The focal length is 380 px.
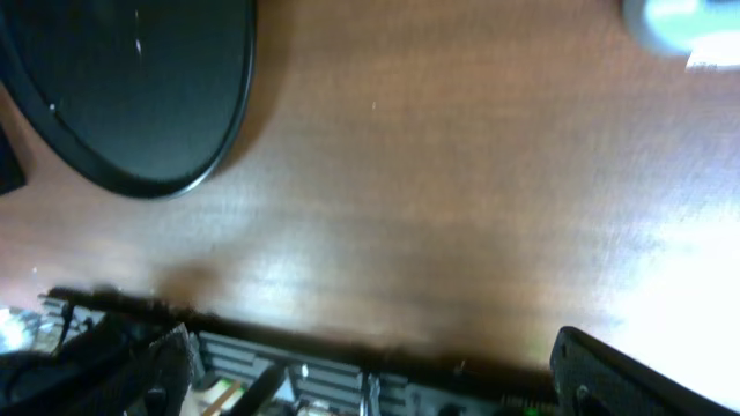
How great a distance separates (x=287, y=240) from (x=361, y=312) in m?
0.096

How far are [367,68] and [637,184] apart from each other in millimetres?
190

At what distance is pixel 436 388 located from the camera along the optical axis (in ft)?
1.017

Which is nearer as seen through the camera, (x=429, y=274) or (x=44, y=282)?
(x=429, y=274)

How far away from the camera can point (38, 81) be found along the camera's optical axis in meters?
0.422

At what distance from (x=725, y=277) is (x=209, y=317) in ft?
1.539

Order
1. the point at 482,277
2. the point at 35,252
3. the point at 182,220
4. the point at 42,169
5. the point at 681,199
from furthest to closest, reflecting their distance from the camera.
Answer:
the point at 35,252, the point at 42,169, the point at 182,220, the point at 482,277, the point at 681,199

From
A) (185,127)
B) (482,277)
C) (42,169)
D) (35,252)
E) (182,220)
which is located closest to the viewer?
(482,277)

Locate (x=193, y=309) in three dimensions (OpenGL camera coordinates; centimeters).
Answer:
(-21.0, -12.5, -45.4)

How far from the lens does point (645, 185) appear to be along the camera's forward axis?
0.224 metres

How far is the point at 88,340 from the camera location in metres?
0.447

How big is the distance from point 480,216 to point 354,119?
0.118 meters

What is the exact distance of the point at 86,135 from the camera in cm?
42.3

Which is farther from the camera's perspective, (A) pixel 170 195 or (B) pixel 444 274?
(A) pixel 170 195

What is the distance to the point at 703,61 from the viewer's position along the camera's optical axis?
7.68 inches

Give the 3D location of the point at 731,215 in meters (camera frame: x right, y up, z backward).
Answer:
(0.208, -0.005, -0.212)

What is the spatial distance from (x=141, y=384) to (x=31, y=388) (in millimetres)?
449

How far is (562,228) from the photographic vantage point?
25.2 centimetres

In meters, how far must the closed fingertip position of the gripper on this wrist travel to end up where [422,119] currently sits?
0.199

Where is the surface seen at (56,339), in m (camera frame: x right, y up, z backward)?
(-0.480, -0.205, -0.574)

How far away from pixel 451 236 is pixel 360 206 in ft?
0.253

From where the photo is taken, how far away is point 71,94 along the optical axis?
1.338 feet

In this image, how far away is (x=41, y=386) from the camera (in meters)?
0.385

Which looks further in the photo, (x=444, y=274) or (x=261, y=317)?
(x=261, y=317)

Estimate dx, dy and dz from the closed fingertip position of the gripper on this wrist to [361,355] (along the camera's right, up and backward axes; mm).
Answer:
(-5, -111, -273)

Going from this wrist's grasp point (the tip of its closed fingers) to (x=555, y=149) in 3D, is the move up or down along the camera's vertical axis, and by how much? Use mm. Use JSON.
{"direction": "up", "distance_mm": 71}

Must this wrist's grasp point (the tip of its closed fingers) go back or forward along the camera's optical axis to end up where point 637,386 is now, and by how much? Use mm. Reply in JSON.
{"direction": "back", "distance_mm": 30}
